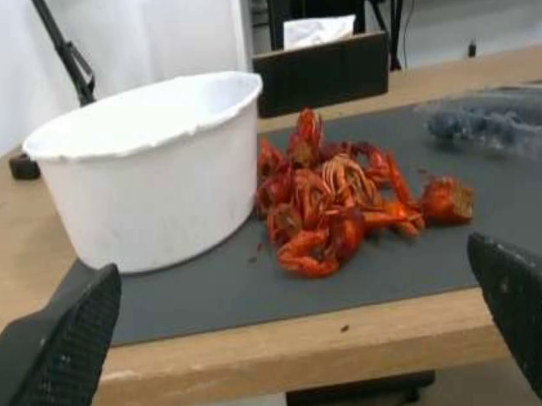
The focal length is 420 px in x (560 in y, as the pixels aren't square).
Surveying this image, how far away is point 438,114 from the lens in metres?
0.484

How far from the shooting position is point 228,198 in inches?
14.45

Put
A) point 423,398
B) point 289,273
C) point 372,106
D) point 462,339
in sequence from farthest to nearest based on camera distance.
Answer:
point 423,398
point 372,106
point 289,273
point 462,339

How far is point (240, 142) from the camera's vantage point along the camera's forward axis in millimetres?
362

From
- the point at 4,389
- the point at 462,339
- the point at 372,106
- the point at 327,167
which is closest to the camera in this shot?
the point at 4,389

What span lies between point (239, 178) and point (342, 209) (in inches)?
3.84

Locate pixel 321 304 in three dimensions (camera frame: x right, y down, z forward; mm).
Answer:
(35, 53, 289)

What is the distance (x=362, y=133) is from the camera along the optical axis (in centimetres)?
56.5

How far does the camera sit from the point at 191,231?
0.354 metres

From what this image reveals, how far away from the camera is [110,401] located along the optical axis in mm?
267

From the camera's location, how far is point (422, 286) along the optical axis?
0.288m

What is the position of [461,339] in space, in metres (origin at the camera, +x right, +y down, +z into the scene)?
(0.116, 0.062, 0.254)

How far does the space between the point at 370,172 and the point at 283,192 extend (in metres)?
0.090

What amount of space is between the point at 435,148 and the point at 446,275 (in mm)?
219

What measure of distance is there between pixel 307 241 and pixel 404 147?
0.805 ft

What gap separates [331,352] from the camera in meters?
0.257

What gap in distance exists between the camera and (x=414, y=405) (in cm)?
120.9

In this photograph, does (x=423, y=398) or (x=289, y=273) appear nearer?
(x=289, y=273)

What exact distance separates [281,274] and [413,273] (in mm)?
97

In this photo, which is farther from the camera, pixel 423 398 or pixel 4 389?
pixel 423 398

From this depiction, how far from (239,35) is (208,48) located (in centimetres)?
6.2

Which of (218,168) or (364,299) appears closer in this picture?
(364,299)

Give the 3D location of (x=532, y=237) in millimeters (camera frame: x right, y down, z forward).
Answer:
(193, 19, 312)
